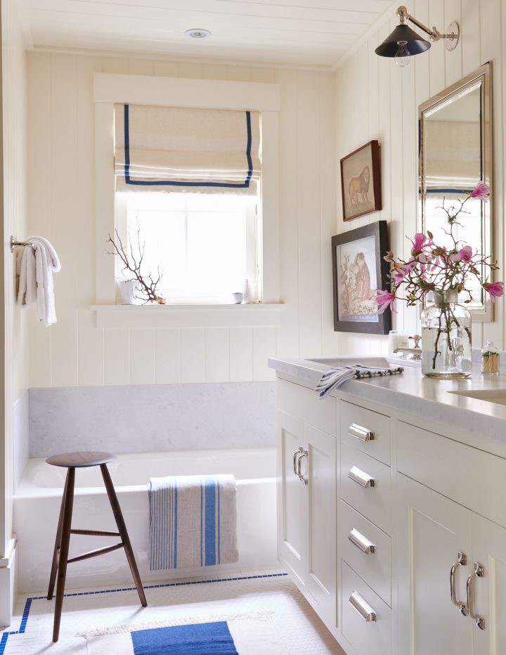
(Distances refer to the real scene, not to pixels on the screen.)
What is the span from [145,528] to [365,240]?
166 centimetres

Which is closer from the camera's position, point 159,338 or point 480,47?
point 480,47

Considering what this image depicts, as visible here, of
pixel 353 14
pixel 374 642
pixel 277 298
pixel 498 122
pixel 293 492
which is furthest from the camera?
pixel 277 298

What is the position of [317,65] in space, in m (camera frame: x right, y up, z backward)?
(0.35, 1.42, -3.47)

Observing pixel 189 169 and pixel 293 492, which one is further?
pixel 189 169

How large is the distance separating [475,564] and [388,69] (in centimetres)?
232

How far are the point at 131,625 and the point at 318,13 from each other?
8.69 ft

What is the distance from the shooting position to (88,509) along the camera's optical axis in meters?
2.68

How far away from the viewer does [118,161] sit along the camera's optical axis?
3275mm

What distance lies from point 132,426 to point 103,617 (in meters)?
1.08

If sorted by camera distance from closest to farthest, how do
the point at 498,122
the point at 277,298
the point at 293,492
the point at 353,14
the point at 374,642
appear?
the point at 374,642, the point at 498,122, the point at 293,492, the point at 353,14, the point at 277,298

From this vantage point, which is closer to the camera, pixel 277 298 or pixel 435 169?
pixel 435 169

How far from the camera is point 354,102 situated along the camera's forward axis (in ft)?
10.8

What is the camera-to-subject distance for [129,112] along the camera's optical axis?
330 cm

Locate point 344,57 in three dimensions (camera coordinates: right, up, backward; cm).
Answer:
(48, 141, -335)

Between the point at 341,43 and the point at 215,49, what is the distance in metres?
0.63

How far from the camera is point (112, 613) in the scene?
244cm

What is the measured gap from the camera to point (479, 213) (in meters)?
2.13

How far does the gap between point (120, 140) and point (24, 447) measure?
62.9 inches

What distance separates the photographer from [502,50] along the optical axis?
2.01 m

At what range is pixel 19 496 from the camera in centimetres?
263

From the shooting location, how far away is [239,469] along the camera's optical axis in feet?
10.9

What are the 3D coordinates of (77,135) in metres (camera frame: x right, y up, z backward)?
(-0.89, 0.98, -3.27)
